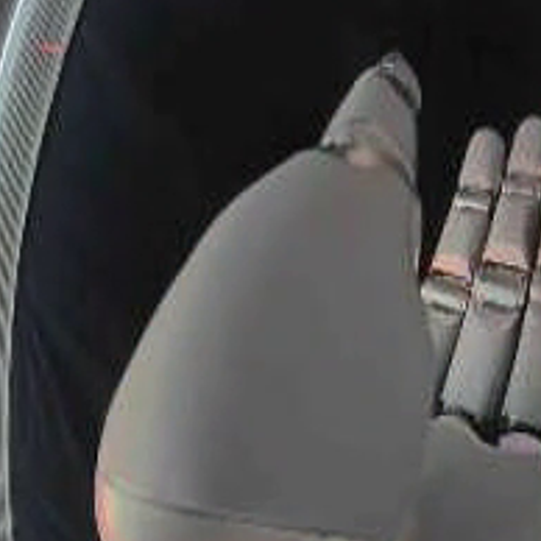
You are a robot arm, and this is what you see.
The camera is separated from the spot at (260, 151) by 25.3 inches.
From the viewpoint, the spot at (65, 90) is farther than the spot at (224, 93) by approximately 13.0 inches.
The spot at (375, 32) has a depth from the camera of 21.1 inches.
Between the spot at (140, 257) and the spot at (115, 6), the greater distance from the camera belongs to the spot at (115, 6).
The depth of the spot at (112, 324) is 31.7 inches.
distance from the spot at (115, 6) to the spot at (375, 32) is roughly 29.5 inches
